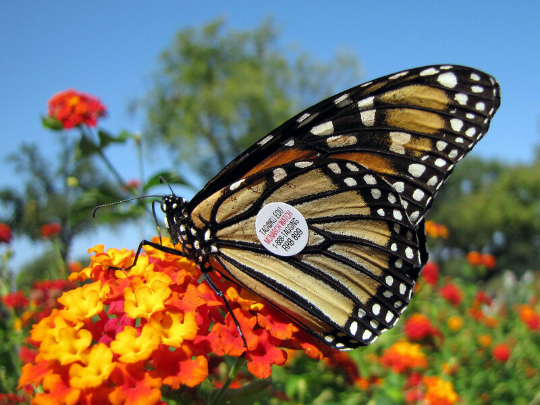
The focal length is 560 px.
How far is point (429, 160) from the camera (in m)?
0.090
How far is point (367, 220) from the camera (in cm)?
9.1
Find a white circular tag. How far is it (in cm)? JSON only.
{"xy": [281, 229], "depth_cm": 8.8}
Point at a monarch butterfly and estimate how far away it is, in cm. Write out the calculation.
Location: (337, 200)
Edges: (210, 283), (491, 78)
Size in the image = √((491 − 210)² + (283 − 78)²) = 348 px
True size ≈ 5.5 cm
Distance from the camera = focal length × true size ÷ size in the image = 560 × 5.5 ÷ 348 = 8.9 cm
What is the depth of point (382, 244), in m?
0.090
